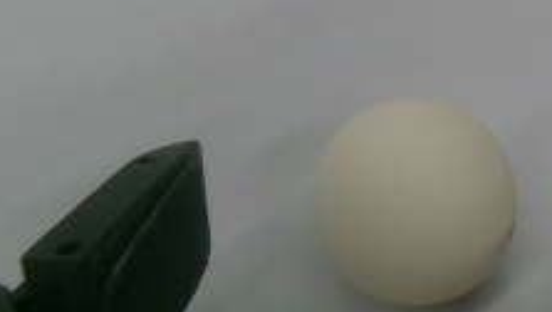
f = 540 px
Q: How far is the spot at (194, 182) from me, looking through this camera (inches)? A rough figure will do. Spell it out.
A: four inches
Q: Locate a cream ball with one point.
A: (417, 201)
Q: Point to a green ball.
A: green ball not visible
